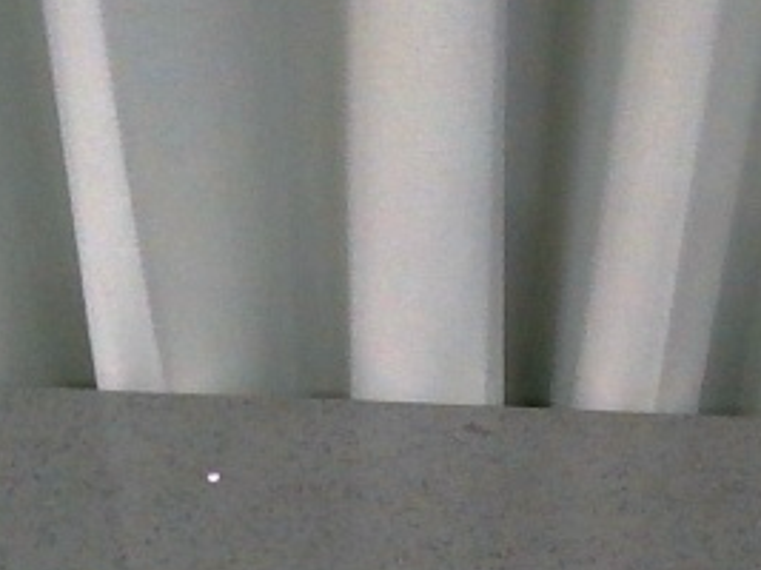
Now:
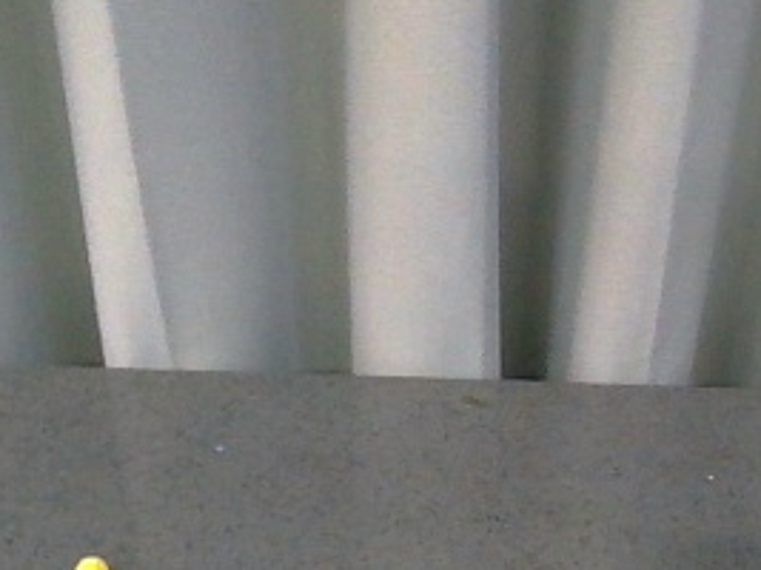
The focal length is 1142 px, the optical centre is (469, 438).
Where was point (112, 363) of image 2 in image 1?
[104, 385]
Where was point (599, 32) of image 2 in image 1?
[610, 51]
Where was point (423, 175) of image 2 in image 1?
[425, 196]
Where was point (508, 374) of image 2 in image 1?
[512, 401]
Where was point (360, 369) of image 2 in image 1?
[359, 393]
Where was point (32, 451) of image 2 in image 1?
[19, 478]
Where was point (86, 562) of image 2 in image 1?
out of view
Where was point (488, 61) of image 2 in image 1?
[494, 79]
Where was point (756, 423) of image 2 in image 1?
out of view
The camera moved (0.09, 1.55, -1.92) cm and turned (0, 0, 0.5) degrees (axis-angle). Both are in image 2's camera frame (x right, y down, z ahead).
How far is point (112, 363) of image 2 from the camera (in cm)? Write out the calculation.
Match in image 1: (104, 385)
Lens distortion: small
Without the rotation = (104, 385) rotated by (0, 0, -0.5) degrees = (104, 388)
Disparity in y = 388 - 363 = 25 px
Pixels from centre = 388 - 438 = -50 px
Depth = (focal length * move down - pixels from centre * move ahead) / disparity = (1142 * 1.55 - (-50) * (-1.92)) / 25 = (1770.1 - 96) / 25 = 1674.1 / 25 = 67.0 cm
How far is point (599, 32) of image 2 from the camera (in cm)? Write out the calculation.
Match in image 1: (610, 51)
Lens distortion: small
Without the rotation = (610, 51) rotated by (0, 0, -0.5) degrees = (607, 50)
Disparity in y = 50 - 32 = 18 px
Pixels from centre = 50 - 438 = -388 px
Depth = (focal length * move down - pixels from centre * move ahead) / disparity = (1142 * 1.55 - (-388) * (-1.92)) / 18 = (1770.1 - 744.96) / 18 = 1025.14 / 18 = 57.0 cm
